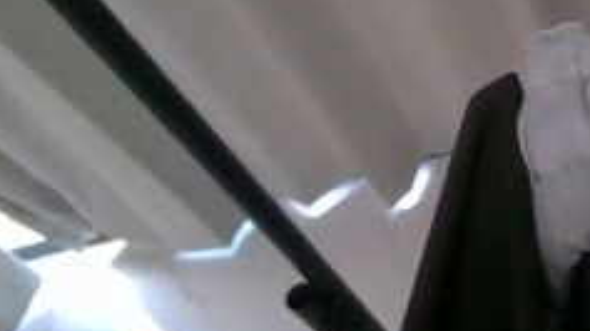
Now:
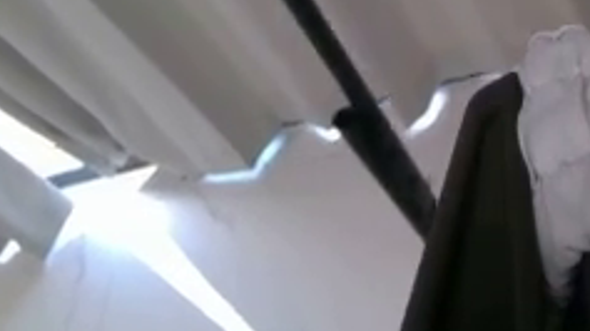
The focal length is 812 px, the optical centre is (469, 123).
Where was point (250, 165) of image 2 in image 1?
[225, 243]
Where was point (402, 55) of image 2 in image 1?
[383, 133]
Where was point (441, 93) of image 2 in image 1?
[426, 168]
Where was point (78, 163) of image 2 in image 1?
[43, 238]
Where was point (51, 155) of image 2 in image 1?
[14, 230]
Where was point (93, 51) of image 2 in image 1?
[57, 131]
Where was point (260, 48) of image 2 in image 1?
[233, 127]
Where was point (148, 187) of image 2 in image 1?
[118, 262]
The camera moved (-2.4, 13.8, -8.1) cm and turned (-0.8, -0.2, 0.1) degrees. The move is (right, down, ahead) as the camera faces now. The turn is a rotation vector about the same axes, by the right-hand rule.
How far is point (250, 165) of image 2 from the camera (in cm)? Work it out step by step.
Match in image 1: (225, 243)
Lens distortion: small
Without the rotation = (225, 243) rotated by (0.8, 0.2, -0.1) degrees = (229, 232)
Parallax in y = 232 - 165 = 67 px
Pixels from centre = 232 - 123 = 109 px
Depth = (focal length × move down - pixels from centre × move ahead) / parallax = (812 × 13.8 - 109 × (-8.1)) / 67 = (11205.6 - (-882.9)) / 67 = 12088.5 / 67 = 180.4 cm
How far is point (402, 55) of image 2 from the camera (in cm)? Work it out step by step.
Match in image 1: (383, 133)
Lens distortion: small
Without the rotation = (383, 133) rotated by (0.8, 0.2, -0.1) degrees = (386, 122)
Parallax in y = 122 - 55 = 67 px
Pixels from centre = 122 - 123 = -1 px
Depth = (focal length × move down - pixels from centre × move ahead) / parallax = (812 × 13.8 - (-1) × (-8.1)) / 67 = (11205.6 - 8.1) / 67 = 11197.5 / 67 = 167.1 cm
